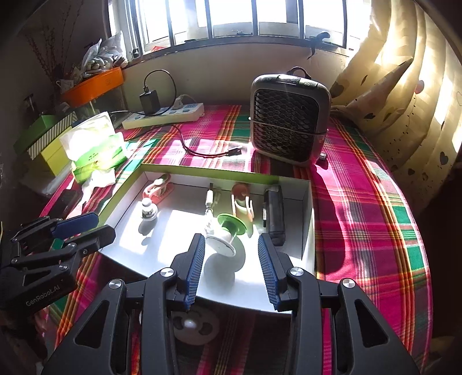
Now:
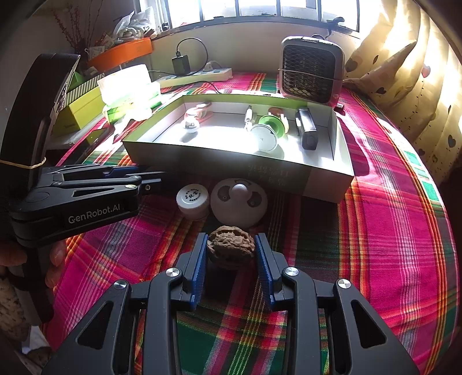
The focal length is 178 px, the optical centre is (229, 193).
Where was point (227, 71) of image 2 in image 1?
[198, 109]
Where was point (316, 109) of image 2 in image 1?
[290, 184]
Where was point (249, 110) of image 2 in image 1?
[210, 191]
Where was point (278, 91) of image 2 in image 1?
[250, 141]
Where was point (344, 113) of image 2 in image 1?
[326, 165]
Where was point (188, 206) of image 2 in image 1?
hidden
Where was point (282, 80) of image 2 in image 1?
[253, 134]
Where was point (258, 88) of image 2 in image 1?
[230, 135]
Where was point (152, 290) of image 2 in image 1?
on the gripper
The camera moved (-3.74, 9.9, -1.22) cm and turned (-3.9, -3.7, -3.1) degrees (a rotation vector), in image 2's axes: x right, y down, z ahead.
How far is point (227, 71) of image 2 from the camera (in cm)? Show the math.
Same point in image 1: (198, 109)
Lens distortion: too large to triangulate
Depth by eye ≈ 42.6 cm
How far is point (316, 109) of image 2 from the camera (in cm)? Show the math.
Same point in image 1: (290, 184)
Lens distortion: too large to triangulate
Depth by eye ≈ 21.1 cm
